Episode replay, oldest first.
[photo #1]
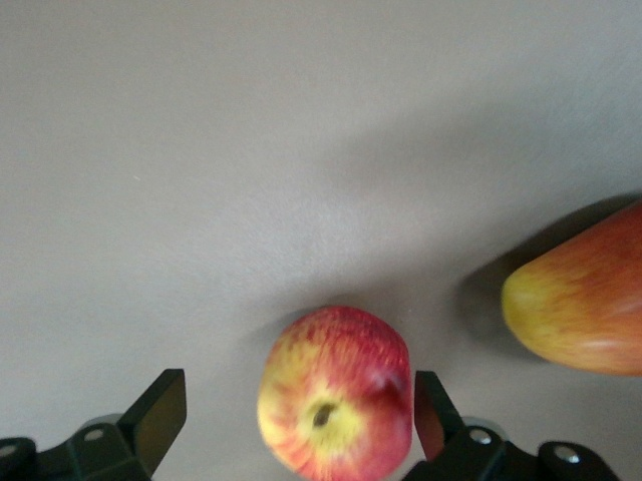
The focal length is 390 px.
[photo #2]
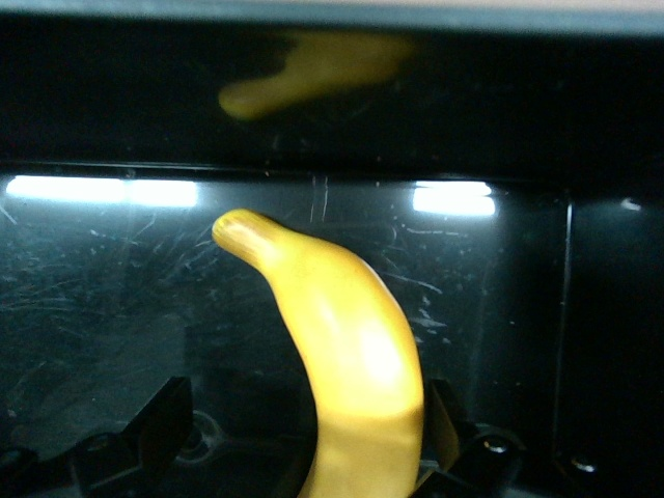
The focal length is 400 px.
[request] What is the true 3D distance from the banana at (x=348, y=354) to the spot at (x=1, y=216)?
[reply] About 5.9 in apart.
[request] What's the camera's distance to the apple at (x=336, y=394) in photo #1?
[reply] It's about 5.9 in away.
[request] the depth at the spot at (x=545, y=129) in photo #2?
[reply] Somewhere near 3.9 in.
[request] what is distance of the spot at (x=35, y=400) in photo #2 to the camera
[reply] Roughly 6.4 in from the viewpoint.
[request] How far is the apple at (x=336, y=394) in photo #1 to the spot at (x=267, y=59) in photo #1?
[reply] Roughly 6.6 in.
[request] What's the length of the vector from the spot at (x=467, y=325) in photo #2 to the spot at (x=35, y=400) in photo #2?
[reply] They're about 6.9 in apart.
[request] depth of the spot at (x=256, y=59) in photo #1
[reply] Approximately 8.0 in.
